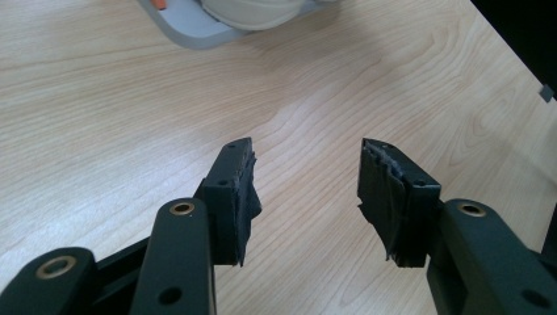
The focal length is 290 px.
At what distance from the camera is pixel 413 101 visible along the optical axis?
30.0 cm

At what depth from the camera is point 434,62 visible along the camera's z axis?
353 millimetres

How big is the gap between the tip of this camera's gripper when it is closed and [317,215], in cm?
9.4

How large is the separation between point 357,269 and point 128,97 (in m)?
0.186

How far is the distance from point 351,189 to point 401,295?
8.1cm

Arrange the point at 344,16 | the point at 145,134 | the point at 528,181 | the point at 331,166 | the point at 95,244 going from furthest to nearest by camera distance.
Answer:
the point at 528,181, the point at 344,16, the point at 331,166, the point at 145,134, the point at 95,244

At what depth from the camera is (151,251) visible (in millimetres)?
58

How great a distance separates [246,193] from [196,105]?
118 mm

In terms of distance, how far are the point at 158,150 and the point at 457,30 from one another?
0.461 meters

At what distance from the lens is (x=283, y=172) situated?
0.199m

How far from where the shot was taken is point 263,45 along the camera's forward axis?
0.240 meters

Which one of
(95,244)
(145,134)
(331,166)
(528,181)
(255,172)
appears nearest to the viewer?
(95,244)

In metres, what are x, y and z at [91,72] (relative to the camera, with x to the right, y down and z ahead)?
(-0.113, -0.051, 0.170)

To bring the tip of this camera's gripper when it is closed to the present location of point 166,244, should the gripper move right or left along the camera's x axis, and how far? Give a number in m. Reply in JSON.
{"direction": "left", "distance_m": 0.034}

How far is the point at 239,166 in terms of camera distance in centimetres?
8.8

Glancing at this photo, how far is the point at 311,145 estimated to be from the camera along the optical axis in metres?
0.219

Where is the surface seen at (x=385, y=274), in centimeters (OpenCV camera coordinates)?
(7.5, 8.3, 20.1)

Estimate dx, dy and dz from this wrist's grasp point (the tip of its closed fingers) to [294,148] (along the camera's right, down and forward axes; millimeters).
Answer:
(2, -8, 99)

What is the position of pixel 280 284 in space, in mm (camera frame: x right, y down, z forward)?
(1, 75, 168)

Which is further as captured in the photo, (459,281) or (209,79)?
(209,79)

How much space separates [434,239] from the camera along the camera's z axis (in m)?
0.075

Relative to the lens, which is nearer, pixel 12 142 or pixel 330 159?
pixel 12 142

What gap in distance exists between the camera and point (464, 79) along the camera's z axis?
369mm

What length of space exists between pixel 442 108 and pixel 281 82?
0.656ft

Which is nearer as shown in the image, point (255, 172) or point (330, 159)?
point (255, 172)

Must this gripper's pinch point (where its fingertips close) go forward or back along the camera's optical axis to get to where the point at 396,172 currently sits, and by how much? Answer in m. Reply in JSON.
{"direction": "back", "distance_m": 0.028}

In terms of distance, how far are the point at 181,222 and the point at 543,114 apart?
0.566 m
